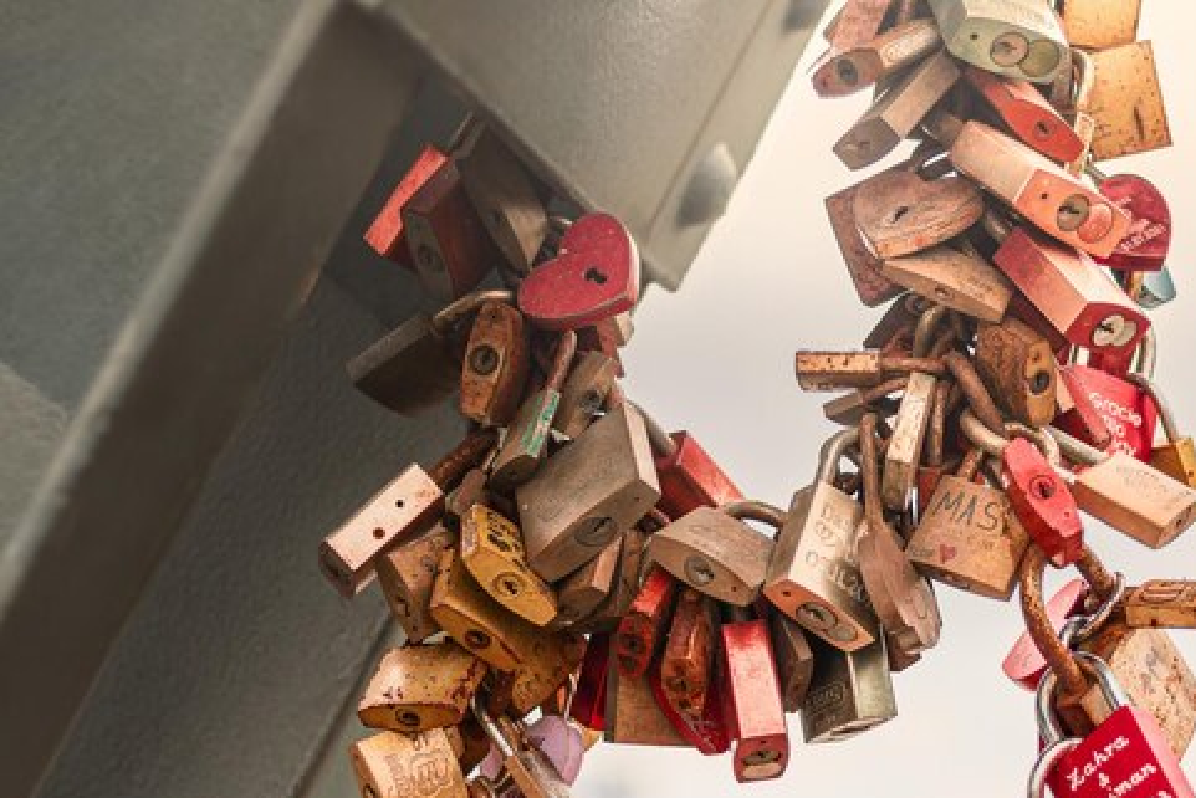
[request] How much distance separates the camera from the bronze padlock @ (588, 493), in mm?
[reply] It's roughly 1041 mm from the lens.
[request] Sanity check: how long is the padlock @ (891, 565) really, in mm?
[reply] close to 70 mm
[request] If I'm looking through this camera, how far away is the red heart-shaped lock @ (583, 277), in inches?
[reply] 42.0 in or so.
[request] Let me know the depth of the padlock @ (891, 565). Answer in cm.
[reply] The camera is 103.2 cm from the padlock @ (891, 565).
